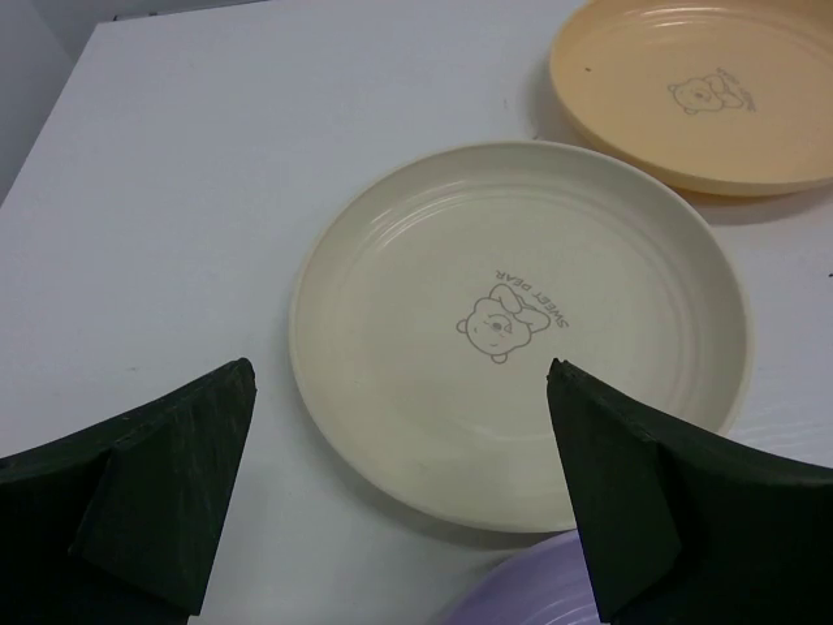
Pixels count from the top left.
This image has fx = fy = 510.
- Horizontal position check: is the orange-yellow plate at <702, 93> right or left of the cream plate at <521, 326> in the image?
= right
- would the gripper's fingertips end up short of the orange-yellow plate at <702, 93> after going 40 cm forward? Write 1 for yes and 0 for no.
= 0
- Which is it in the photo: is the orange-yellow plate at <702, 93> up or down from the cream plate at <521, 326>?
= up
